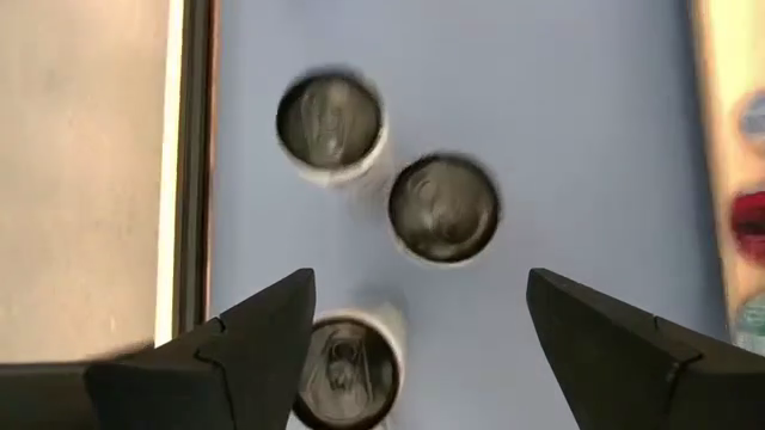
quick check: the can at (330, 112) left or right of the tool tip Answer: left
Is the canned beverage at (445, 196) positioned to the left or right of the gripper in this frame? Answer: Right for the canned beverage at (445, 196).
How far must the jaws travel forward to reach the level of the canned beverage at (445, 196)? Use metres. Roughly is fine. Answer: 0.08 metres along the approach axis.
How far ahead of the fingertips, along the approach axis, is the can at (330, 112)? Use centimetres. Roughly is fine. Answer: Close to 10 centimetres.
